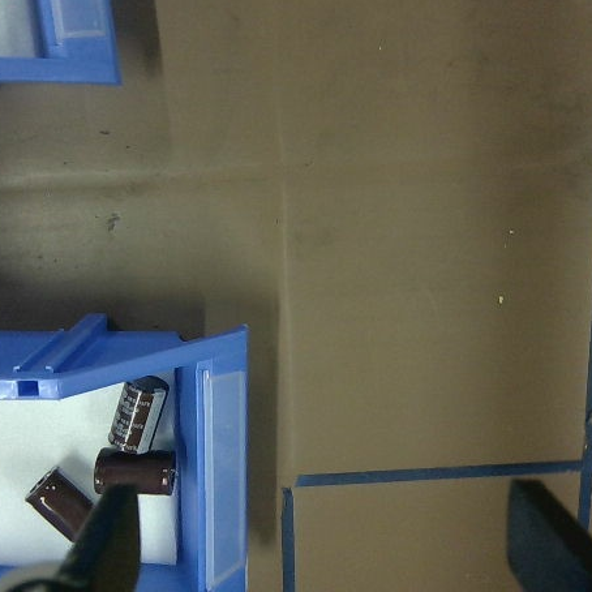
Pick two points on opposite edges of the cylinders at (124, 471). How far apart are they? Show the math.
Actual size ≈ 5.5 cm
Opposite edges: (94, 471), (175, 473)
Size in pixels = sqrt((175 - 94)^2 + (473 - 471)^2) = 81 px
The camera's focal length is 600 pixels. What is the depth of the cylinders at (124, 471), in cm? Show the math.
Depth = focal length * actual size / size in pixels = 600 * 5.5 / 81 = 40.7 cm
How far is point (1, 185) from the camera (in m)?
0.420
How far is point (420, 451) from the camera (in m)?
0.470
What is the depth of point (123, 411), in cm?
40.0
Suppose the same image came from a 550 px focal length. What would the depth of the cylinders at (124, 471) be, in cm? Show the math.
Depth = focal length * actual size / size in pixels = 550 * 5.5 / 81 = 37.3 cm
